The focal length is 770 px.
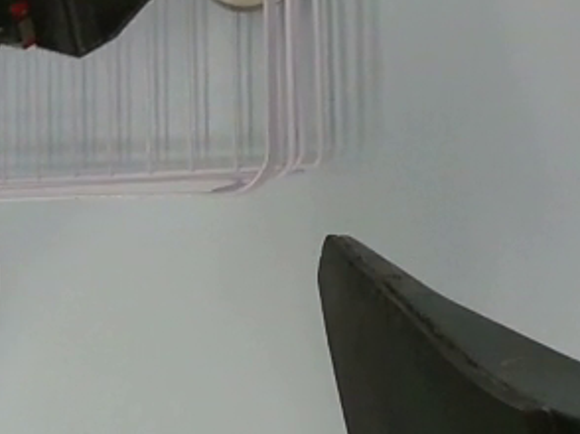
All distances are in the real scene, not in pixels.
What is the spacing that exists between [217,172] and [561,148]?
0.623 feet

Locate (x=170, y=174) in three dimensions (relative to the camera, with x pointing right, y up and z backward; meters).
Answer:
(-0.076, 0.027, -0.484)

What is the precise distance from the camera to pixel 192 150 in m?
0.48

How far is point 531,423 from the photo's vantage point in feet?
0.23

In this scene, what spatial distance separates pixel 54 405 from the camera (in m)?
0.53

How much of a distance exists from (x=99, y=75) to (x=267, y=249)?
0.561ft

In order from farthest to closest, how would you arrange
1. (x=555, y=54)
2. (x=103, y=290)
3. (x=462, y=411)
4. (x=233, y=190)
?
(x=103, y=290) → (x=233, y=190) → (x=555, y=54) → (x=462, y=411)

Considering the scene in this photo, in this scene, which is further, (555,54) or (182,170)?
(182,170)

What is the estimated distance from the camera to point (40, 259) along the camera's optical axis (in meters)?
0.53

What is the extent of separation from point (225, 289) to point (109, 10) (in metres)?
0.21

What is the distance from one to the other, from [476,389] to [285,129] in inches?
14.86

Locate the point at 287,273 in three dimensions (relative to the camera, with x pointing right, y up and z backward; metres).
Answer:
(-0.003, -0.032, -0.457)

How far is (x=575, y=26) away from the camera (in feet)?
1.29

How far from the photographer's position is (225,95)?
1.548ft

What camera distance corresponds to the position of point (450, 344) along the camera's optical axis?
3.76 inches

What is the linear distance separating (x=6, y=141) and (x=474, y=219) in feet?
1.10

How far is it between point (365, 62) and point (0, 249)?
299 millimetres

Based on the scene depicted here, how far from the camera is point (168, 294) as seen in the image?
490 millimetres

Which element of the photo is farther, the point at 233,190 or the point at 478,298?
the point at 233,190

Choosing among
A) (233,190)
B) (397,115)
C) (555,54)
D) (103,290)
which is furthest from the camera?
(103,290)

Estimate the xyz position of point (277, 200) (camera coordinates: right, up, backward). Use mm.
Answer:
(-8, 10, -458)

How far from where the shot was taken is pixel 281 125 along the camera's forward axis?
45.2 centimetres

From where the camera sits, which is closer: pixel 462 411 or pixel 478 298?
pixel 462 411
